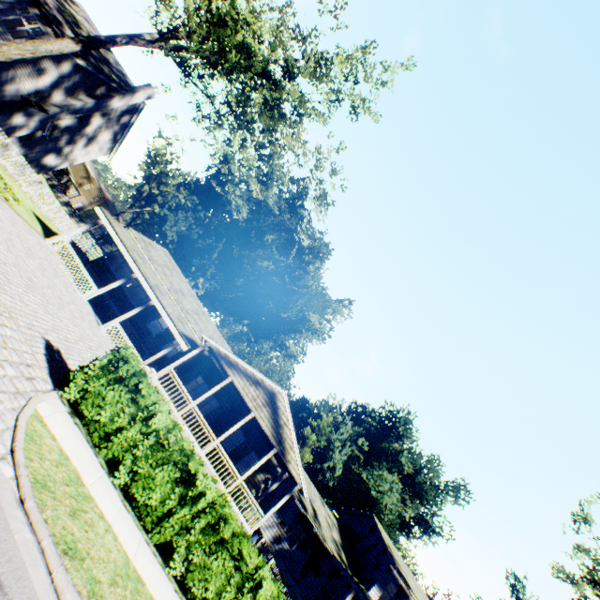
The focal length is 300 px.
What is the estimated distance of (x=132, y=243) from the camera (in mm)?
20906

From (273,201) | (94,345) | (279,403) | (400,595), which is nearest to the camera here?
(94,345)

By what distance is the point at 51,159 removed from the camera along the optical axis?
86.9ft

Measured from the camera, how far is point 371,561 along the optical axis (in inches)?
1055

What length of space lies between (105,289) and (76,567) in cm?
1630

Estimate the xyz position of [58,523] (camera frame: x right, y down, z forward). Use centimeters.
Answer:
(-368, 341, 457)

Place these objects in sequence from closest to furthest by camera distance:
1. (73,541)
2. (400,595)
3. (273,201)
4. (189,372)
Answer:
(73,541)
(189,372)
(400,595)
(273,201)

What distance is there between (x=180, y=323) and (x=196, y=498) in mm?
13356

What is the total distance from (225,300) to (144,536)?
50.2 metres

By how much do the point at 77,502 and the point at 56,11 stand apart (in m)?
32.6

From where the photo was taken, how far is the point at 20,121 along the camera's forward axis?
21797 mm

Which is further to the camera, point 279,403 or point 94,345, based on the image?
point 279,403

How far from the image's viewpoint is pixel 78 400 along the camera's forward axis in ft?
24.6

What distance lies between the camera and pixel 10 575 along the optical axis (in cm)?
348

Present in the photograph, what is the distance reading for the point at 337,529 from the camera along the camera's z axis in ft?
92.4

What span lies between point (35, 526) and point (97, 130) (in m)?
32.2

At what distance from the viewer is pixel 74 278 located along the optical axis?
18.7 m

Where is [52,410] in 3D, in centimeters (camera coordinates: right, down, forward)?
(-531, 237, 645)

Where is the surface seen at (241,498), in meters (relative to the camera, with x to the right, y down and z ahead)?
(-3.45, 11.66, 17.64)

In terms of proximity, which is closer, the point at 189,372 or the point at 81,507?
the point at 81,507

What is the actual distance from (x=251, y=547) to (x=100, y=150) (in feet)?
112

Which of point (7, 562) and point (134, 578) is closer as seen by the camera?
point (7, 562)

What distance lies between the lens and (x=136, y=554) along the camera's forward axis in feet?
20.2
